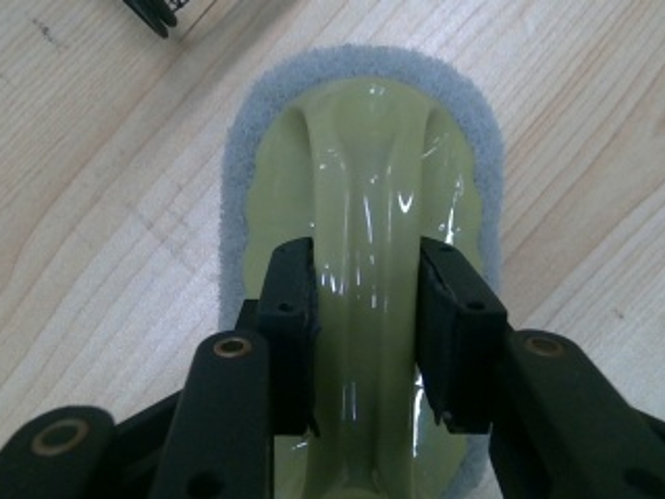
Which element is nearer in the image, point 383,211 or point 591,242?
point 383,211

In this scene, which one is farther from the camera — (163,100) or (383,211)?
(163,100)

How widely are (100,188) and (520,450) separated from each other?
143mm

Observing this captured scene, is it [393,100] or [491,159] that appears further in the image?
[491,159]

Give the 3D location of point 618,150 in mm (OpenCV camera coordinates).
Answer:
(89, -31, 143)

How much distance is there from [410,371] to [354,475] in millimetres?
23

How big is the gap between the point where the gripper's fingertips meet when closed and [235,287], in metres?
0.050

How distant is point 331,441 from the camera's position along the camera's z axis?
0.088 m

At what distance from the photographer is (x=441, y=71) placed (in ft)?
0.481

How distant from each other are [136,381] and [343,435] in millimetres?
91

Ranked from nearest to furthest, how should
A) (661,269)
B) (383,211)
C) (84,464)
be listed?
(84,464)
(383,211)
(661,269)

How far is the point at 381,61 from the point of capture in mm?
147

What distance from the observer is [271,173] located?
114 millimetres

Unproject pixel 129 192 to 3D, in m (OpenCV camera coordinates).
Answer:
(-0.068, -0.019, 0.148)

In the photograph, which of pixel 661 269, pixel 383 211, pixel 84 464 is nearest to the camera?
pixel 84 464

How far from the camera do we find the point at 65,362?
148 millimetres

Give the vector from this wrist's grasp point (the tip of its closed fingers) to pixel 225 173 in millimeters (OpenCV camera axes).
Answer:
(-41, -33, 34)

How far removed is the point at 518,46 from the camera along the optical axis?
0.146m

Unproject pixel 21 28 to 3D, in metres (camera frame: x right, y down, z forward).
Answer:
(-0.106, -0.076, 0.149)

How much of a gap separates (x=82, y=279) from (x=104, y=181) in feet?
0.111

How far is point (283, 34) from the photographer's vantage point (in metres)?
0.148

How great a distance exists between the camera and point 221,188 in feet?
0.486

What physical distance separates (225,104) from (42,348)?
0.338 ft

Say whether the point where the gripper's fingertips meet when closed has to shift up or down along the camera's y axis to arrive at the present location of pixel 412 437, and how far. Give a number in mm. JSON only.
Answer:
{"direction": "down", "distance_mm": 30}

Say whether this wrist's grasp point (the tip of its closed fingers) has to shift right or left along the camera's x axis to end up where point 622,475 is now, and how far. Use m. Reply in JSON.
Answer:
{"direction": "right", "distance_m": 0.026}

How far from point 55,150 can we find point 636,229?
0.626ft

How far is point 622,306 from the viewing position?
0.143 meters
